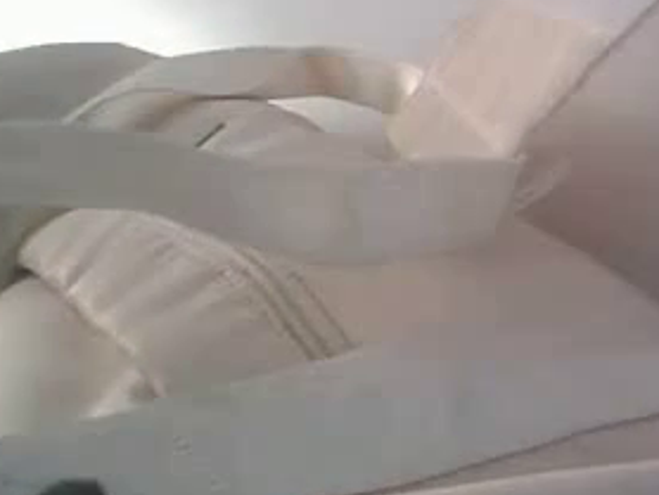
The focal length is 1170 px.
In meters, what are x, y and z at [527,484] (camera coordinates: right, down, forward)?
(0.032, 0.038, 0.184)

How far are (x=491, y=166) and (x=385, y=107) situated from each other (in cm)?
16.3

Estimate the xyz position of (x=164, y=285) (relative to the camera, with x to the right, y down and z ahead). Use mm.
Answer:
(-37, 9, 269)

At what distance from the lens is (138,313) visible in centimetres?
26.6

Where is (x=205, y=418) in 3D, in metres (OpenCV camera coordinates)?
(-0.022, 0.030, 0.210)

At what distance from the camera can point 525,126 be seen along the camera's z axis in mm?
282

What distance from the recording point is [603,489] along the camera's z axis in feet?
0.600

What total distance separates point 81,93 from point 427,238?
0.903 ft

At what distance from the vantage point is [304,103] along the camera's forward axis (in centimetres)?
42.6

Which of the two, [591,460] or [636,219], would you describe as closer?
[591,460]

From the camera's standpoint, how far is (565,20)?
0.995 feet

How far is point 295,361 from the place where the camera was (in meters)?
0.233

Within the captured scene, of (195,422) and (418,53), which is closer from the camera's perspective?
(195,422)

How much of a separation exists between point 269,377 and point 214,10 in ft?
1.124

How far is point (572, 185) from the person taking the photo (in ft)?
1.161

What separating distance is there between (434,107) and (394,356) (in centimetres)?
13.3

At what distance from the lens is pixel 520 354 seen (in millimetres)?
237

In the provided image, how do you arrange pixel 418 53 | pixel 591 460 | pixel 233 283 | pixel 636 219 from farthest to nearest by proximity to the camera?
pixel 418 53 > pixel 636 219 > pixel 233 283 > pixel 591 460

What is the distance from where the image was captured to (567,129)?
0.361 metres

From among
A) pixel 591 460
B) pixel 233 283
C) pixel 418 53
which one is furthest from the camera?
pixel 418 53

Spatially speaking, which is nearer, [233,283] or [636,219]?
[233,283]

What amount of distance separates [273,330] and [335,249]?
0.117 feet

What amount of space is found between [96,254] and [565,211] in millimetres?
139
